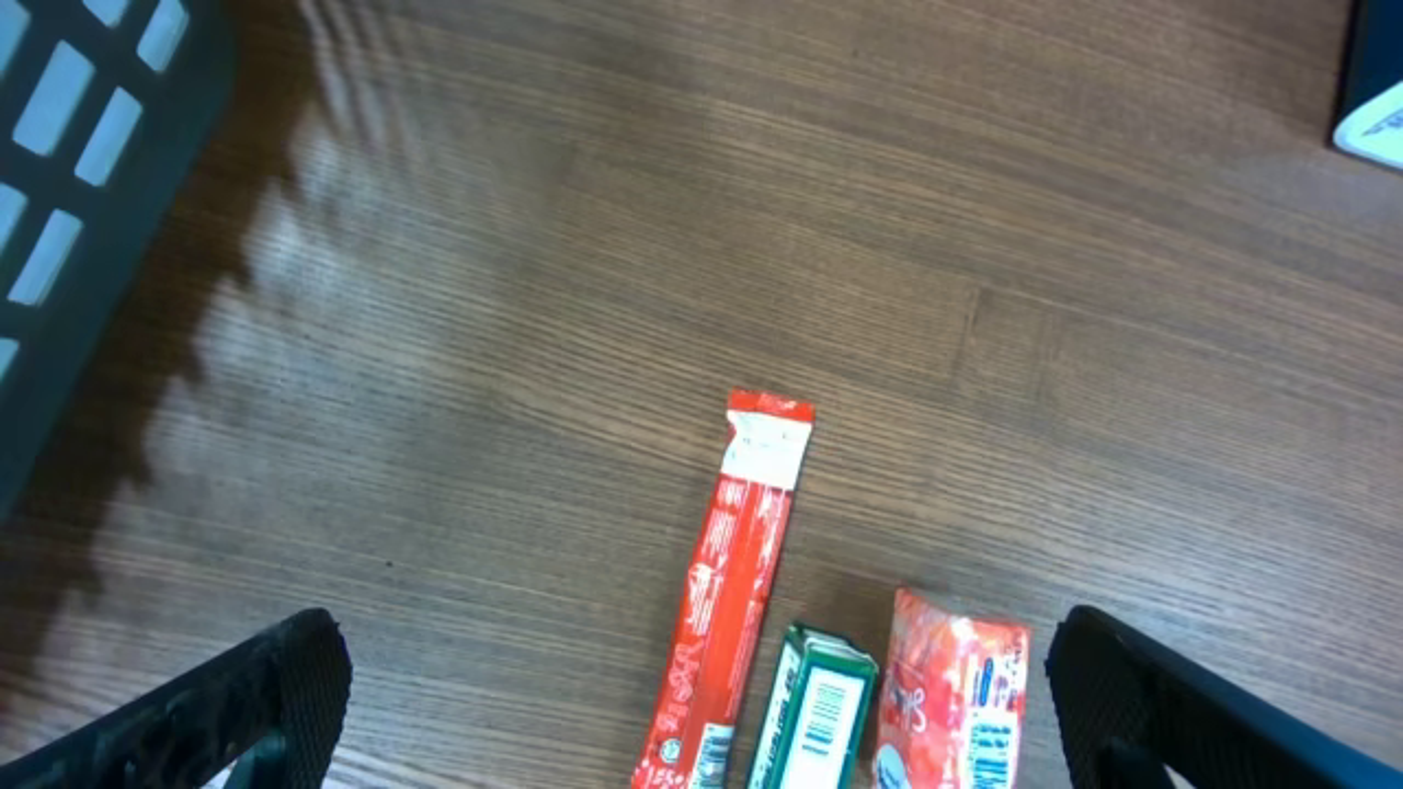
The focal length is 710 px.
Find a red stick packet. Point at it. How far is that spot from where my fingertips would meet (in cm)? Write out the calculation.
Where the fingertips would meet: pixel (696, 648), depth ≈ 9.5 cm
Red stick packet: pixel (772, 419), depth ≈ 25.3 cm
Ahead = object depth - fingertip depth = 25.3 - 9.5 = 15.8 cm
Right of the fingertips ≈ 2.6 cm
Down from the fingertips ≈ -2.5 cm
Straight-line distance = √(ahead² + right² + down²) = √(15.8² + 2.6² + (-2.5)²) = 16.2 cm
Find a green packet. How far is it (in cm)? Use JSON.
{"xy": [825, 676], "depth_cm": 22.4}
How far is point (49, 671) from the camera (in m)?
0.226
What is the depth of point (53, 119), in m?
0.188
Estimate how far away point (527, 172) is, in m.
0.258
